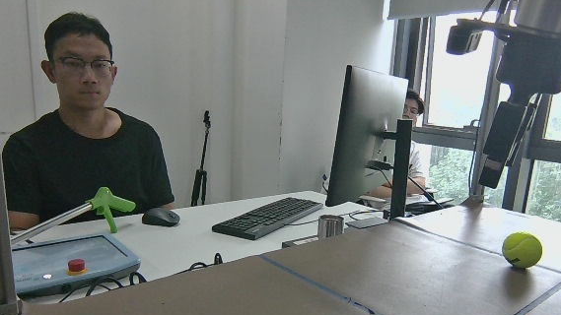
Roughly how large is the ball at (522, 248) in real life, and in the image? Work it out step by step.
Actual span ≈ 6.4 cm
Endpoints: (522, 231), (522, 267)
Apparent span = 267 − 231 = 36 px
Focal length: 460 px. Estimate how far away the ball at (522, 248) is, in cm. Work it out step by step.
Distance from the camera = focal length × actual span ÷ apparent span = 460 × 6.4 ÷ 36 = 81.8 cm
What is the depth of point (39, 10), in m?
2.118
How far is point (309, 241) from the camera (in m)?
1.004
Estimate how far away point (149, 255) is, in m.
1.035
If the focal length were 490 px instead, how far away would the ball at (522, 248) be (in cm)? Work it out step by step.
Distance from the camera = focal length × actual span ÷ apparent span = 490 × 6.4 ÷ 36 = 87.1 cm
